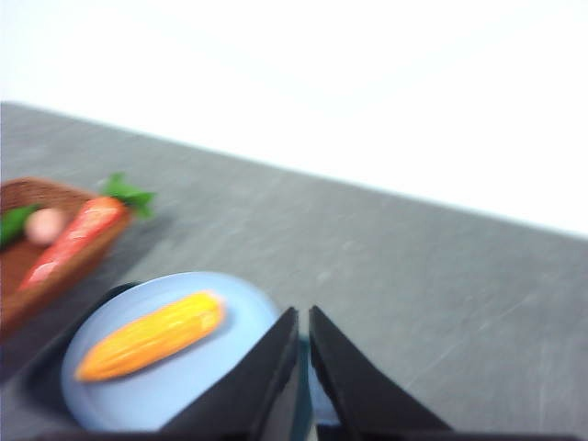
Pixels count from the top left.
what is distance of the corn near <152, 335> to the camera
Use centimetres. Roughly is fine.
about 39 cm
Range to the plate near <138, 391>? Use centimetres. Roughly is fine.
about 39 cm
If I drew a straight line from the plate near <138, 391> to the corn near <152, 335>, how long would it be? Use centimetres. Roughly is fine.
about 5 cm
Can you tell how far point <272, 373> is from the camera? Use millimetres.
about 82 mm
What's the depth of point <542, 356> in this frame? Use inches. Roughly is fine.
about 19 in
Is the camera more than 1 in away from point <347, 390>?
yes
